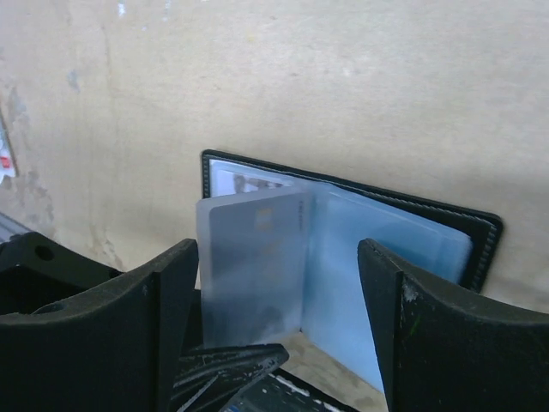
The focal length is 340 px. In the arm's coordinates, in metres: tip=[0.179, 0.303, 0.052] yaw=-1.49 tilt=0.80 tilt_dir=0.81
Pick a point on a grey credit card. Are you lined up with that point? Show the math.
Grey credit card: at (253, 266)
Going straight down, the gripper lands at: (308, 227)
Gap right in the picture ≈ -0.014 m
Gap up in the picture ≈ -0.014 m
Picture right, in the arm's axes = (cos(yaw), sin(yaw)) = (cos(-1.49), sin(-1.49)) = (0.081, -0.997)
Picture up, in the arm's axes = (-sin(yaw), cos(yaw)) = (0.997, 0.081)
Move = gap right * picture right + gap up * picture up = -0.014 * (0.081, -0.997) + (-0.014) * (0.997, 0.081) = (-0.015, 0.013) m
Target = tip + move = (0.179, 0.303) + (-0.015, 0.013) = (0.164, 0.316) m
Distance to move = sqrt((-0.015)^2 + 0.013^2) = 0.01985 m
Lined up (within 0.02 m)? 0.01985 < 0.02, so yes
